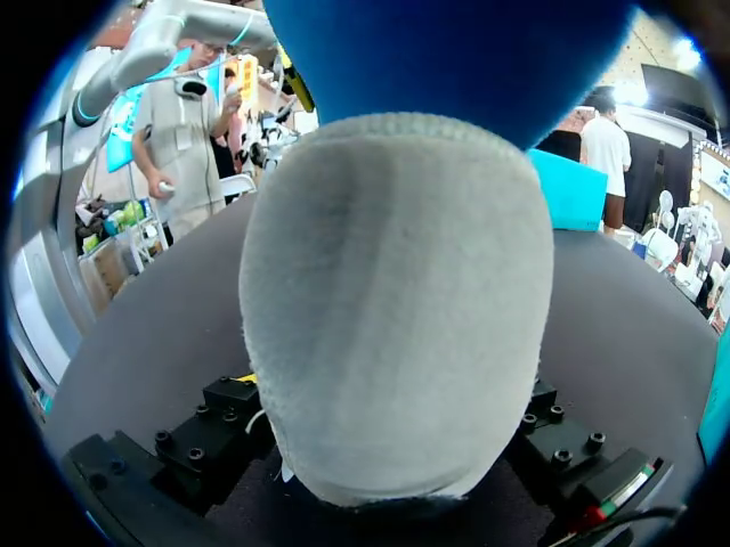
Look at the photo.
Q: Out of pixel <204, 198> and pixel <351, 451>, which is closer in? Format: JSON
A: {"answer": "pixel <351, 451>"}
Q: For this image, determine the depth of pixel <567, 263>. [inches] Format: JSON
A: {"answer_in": 9.7}
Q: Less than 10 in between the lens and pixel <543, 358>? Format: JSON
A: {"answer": true}
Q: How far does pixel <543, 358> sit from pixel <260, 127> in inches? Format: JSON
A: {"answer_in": 196.2}
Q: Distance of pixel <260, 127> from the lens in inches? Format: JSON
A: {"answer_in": 133.9}
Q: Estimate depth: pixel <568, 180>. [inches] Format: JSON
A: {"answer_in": 12.2}
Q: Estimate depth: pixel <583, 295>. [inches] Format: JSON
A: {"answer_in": 7.4}
